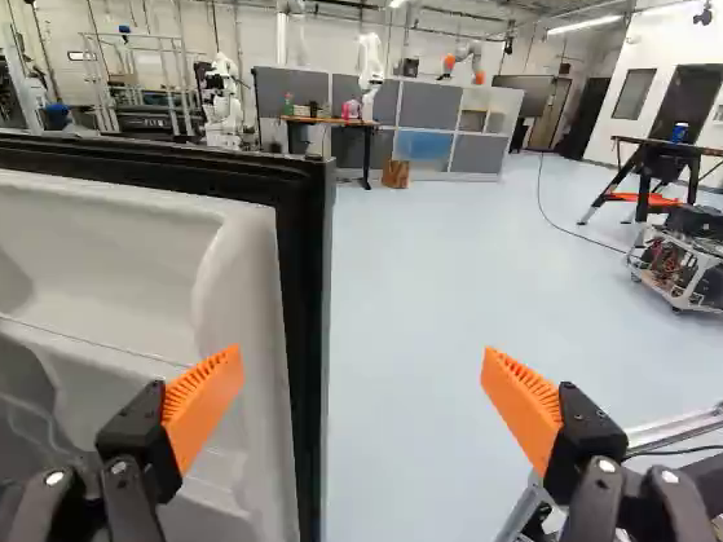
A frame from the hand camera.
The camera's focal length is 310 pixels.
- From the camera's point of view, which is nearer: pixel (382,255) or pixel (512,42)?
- The nearer one is pixel (382,255).
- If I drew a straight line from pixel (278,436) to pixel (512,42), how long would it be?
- Approximately 9.86 metres.
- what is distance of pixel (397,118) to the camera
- Looks like 3.95 metres.
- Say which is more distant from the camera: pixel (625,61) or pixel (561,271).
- It's pixel (625,61).
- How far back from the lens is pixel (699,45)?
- Depth: 5.44 metres.
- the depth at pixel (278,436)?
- I'd say 0.32 metres.
